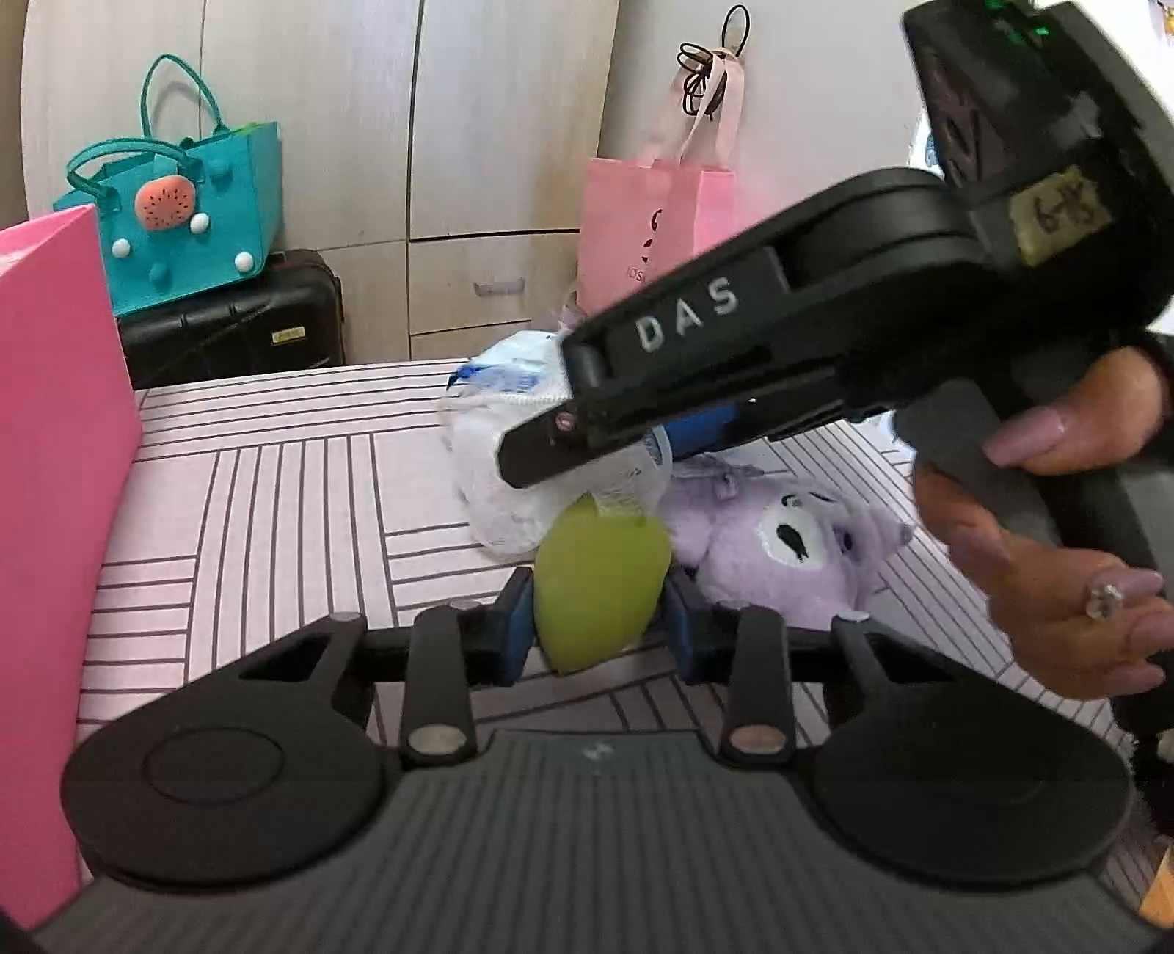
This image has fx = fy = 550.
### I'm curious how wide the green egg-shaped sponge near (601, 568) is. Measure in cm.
3.2

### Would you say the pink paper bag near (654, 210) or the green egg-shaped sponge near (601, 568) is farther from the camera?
pink paper bag

